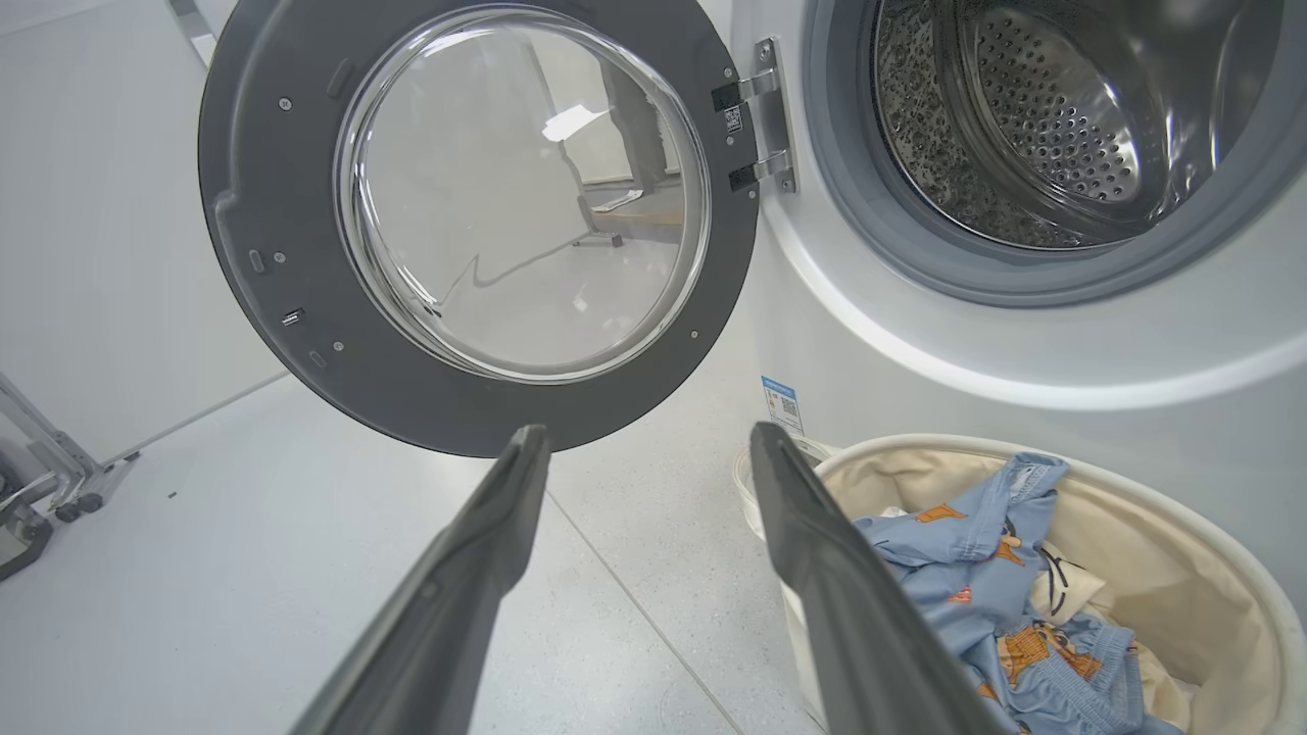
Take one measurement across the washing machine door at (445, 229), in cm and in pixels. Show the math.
Real size: about 46.5 cm
Opposite edges: (207, 229), (755, 229)
Size in pixels = 755 - 207 = 548 px
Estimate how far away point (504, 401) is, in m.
0.47
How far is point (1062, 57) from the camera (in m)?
0.57
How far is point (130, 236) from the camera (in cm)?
142.6
